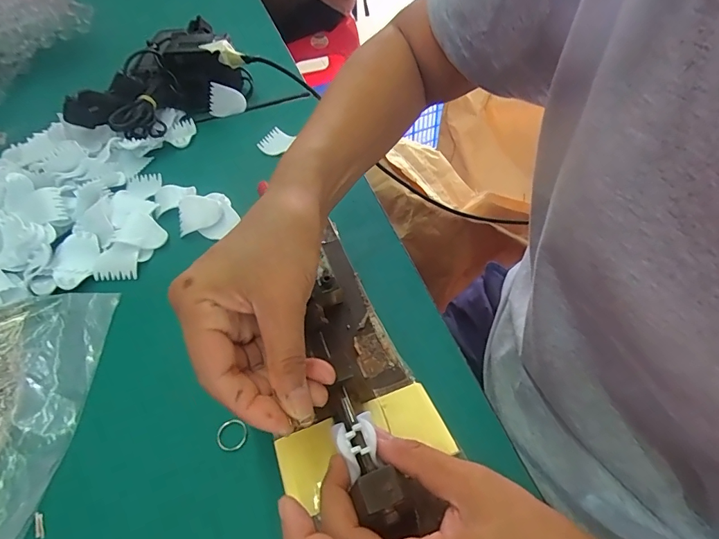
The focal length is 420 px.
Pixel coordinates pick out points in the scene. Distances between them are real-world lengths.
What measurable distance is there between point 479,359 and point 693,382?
23.9 cm

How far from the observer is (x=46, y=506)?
0.271 metres

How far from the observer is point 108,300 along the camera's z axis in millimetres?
362

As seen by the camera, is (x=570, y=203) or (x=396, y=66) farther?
(x=396, y=66)

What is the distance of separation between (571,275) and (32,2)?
816mm

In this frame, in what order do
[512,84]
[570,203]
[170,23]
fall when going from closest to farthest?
[570,203], [512,84], [170,23]

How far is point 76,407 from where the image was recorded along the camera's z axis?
306mm

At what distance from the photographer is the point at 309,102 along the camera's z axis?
558 mm

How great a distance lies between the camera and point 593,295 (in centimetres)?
25.4

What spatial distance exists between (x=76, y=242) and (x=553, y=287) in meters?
0.412

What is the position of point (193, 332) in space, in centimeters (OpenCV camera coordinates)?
(-8.2, 3.1, 20.7)

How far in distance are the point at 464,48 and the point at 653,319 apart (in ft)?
0.725

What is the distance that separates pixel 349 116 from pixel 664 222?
19.1 centimetres

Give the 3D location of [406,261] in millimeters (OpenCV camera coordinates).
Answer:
(42, -7, 380)

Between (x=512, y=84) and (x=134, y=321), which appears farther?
(x=134, y=321)

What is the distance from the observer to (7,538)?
256 mm

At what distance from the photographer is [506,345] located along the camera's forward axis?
16.27 inches

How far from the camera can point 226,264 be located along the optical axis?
21.7 centimetres

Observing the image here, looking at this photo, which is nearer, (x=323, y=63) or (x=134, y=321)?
(x=134, y=321)

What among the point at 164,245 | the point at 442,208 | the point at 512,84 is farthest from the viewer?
the point at 442,208

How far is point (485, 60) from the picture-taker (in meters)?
0.308

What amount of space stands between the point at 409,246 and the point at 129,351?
0.420 meters

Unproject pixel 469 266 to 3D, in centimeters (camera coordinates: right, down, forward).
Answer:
(17.0, -0.5, 66.0)
